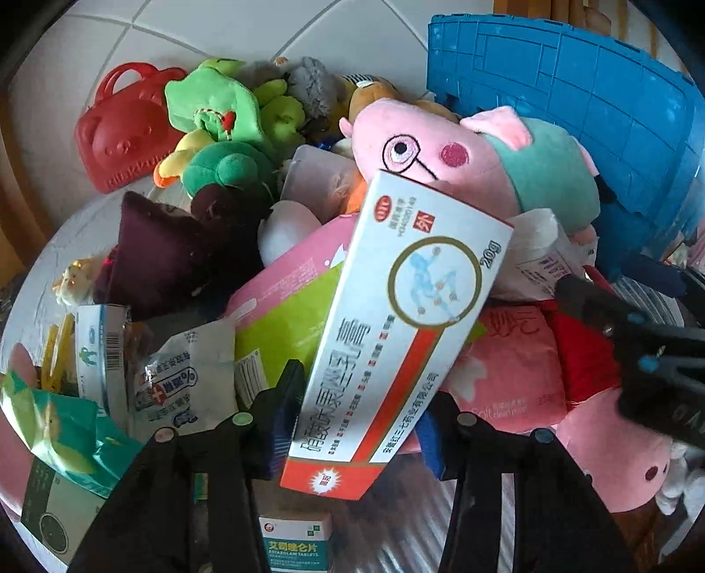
[request] Point (255, 331) is how far from point (409, 498), in cm? A rough figure will do. Say it as you would aloud.
[reply] Fourteen centimetres
[request] Check whether point (505, 202) lies at a greater depth than point (512, 450). (Y/N)
[reply] Y
[request] Which one is closer to the lens, point (342, 365) or point (409, 498), in this image?
[reply] Point (342, 365)
[request] Point (255, 331) is further than point (488, 442) by how much, in cm? A rough figure will do. Say it as you would aloud.
[reply] Eight centimetres
[request] Estimate how far from the lens point (452, 428) is. I need it in cm. A rough figure will do. Say it as you would aloud.
[reply] Eight centimetres
[request] Point (512, 450) is how far from point (342, 365), in cm? A rough figure will do. Say it as you would aloud.
[reply] Six centimetres
[request] So how far is point (505, 202) from point (488, 442), in cm? A rough figure will do. Say it as you would aloud.
[reply] Twelve centimetres
